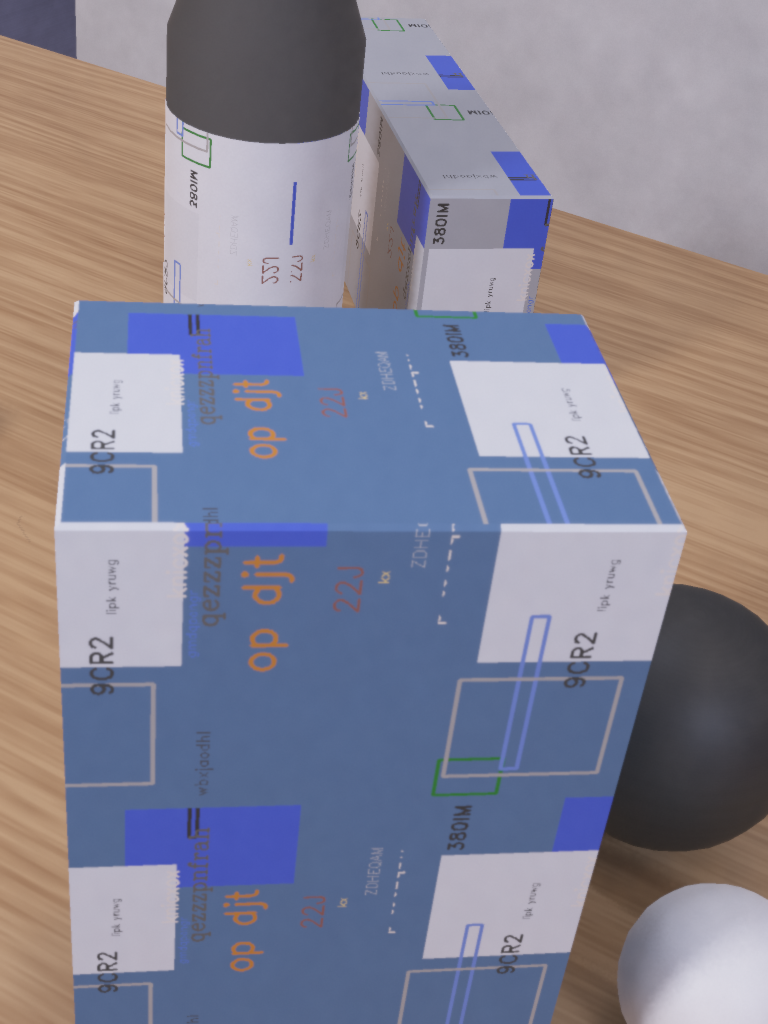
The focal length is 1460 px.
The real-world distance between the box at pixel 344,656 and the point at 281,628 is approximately 11 mm.
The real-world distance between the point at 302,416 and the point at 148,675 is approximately 47 mm.
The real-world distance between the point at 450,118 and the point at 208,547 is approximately 363 mm.
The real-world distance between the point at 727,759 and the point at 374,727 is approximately 133 mm.
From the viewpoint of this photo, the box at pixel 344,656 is 221 mm away.
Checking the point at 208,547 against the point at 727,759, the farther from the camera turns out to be the point at 727,759.
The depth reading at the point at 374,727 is 231 mm.
